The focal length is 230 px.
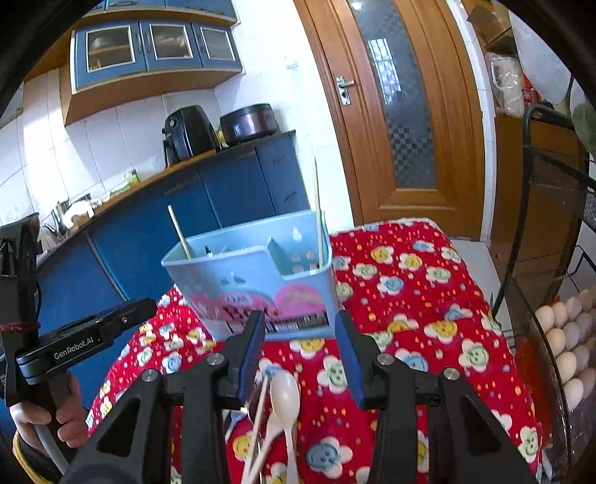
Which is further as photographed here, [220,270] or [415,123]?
[415,123]

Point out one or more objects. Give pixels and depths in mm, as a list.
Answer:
- thin wooden stick (260, 409): 179 mm
- white plastic spoon (285, 398): 186 mm

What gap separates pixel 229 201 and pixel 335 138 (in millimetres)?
761

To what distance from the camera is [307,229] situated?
0.811ft

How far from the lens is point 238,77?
1.144 meters

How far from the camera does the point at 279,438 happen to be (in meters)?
0.162

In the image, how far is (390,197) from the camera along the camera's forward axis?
1276 millimetres

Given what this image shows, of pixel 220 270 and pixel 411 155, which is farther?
pixel 411 155

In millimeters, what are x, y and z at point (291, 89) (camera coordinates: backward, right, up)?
(-1103, -44, 1025)

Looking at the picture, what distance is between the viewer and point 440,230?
0.373 meters

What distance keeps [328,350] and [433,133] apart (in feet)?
4.113

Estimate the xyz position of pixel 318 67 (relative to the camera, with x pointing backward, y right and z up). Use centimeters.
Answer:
(-95.1, 11.2, 107.9)

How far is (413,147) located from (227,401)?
1.355 metres

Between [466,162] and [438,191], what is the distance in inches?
10.20

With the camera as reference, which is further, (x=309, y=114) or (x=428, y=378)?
(x=309, y=114)

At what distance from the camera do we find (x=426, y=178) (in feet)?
3.641

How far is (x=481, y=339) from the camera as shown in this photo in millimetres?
175

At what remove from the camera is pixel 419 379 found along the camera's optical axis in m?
0.069
